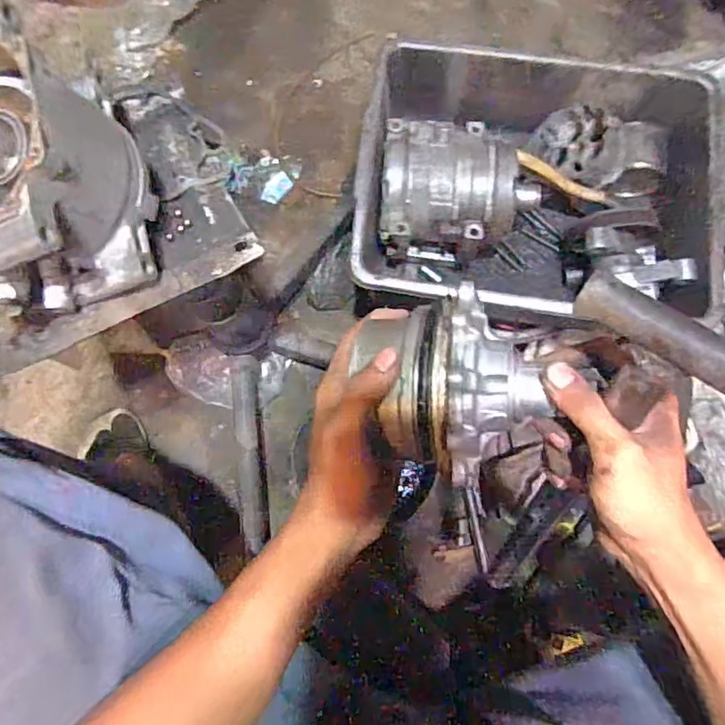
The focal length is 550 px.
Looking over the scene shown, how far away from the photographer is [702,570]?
301 millimetres

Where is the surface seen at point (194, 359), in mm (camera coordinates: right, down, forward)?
(-242, -3, 792)

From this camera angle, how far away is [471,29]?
1073 millimetres

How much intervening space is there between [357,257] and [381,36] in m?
0.580

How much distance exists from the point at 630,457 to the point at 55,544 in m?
0.336

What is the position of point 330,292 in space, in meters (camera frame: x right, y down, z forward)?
(-0.048, -0.102, 0.811)

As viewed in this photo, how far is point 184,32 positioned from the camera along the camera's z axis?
0.930 m

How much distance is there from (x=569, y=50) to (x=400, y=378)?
0.938 m

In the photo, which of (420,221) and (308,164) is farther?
(308,164)

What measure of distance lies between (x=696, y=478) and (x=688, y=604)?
0.504m

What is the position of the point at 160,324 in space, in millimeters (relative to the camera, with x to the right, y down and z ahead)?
(-287, -53, 782)

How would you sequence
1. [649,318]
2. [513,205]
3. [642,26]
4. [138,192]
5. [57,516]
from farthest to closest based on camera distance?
1. [642,26]
2. [513,205]
3. [138,192]
4. [57,516]
5. [649,318]

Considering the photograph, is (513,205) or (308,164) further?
(308,164)

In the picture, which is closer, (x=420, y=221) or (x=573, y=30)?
(x=420, y=221)

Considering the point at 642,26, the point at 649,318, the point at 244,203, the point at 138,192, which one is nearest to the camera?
the point at 649,318

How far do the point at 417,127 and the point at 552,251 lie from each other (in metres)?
0.221

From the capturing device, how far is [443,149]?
57.8 cm

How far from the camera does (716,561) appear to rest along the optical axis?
0.992ft

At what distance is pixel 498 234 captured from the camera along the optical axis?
1.949 ft

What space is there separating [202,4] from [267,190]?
0.360 metres

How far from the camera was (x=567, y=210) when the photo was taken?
0.666 meters

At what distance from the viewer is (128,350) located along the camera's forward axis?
2.642 ft

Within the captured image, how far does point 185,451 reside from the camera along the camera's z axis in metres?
0.787
